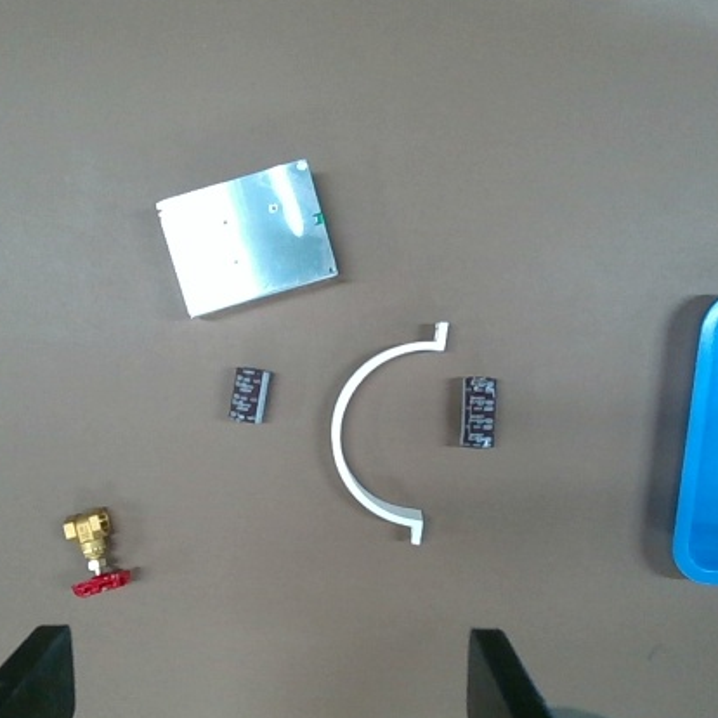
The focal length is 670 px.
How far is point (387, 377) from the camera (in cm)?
61.2
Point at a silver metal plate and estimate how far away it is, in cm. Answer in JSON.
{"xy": [247, 238], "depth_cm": 56.0}
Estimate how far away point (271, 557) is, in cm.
63.3
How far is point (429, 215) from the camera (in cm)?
59.4
